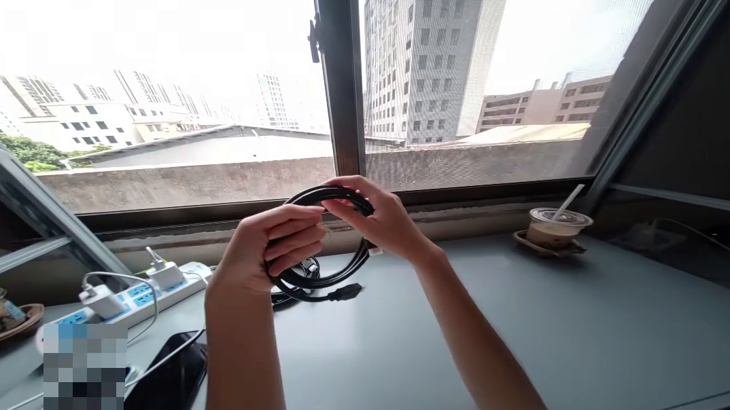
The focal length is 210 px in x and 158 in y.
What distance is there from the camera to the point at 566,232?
0.463 m

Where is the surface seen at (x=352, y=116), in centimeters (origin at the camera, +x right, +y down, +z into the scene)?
(-2.5, -23.0, 42.5)

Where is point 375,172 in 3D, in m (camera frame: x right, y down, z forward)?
(0.090, -0.385, 1.938)

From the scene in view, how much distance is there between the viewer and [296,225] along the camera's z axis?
159mm

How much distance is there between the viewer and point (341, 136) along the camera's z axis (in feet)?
1.445

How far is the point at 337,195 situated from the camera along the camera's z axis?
0.724 feet

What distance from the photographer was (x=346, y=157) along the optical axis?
0.465 meters

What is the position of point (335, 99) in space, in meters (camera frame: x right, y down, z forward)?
(-0.056, -0.260, 0.405)

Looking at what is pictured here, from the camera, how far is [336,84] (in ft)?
1.297

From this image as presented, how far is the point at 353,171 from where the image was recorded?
1.592 ft

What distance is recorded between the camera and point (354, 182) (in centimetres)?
21.3

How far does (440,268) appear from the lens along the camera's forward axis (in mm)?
202
